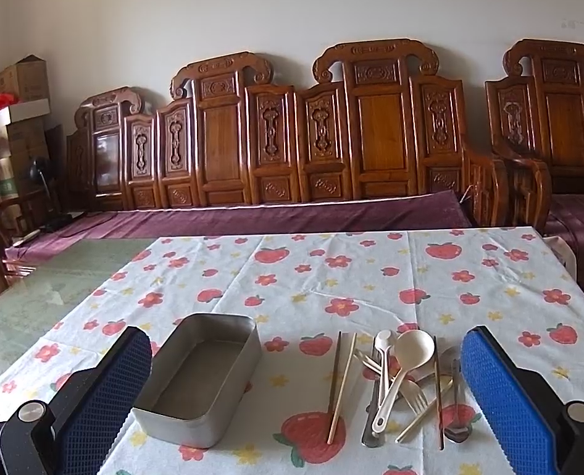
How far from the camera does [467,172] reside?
1.355m

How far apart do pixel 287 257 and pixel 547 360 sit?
1.880 feet

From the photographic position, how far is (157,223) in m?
1.566

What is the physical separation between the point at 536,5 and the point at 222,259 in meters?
1.601

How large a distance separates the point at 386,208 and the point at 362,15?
0.828m

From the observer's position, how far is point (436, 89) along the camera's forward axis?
4.493 ft

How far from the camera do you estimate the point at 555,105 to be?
1223mm

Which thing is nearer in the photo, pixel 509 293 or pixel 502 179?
pixel 509 293

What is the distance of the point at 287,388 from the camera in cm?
47.4

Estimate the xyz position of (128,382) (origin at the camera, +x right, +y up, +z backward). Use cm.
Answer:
(-4.7, -4.1, -9.6)

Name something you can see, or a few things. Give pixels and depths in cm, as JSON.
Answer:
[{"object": "metal tin", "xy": [202, 380], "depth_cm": 50.5}]

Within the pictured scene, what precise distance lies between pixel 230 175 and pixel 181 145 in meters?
0.302

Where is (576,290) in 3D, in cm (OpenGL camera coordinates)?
(51.1, -10.0, -54.2)

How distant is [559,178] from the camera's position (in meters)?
1.275

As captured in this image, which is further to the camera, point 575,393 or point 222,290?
point 222,290

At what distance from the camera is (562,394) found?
35.6cm

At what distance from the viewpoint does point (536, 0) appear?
1.135 meters

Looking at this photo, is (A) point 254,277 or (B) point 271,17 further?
(B) point 271,17
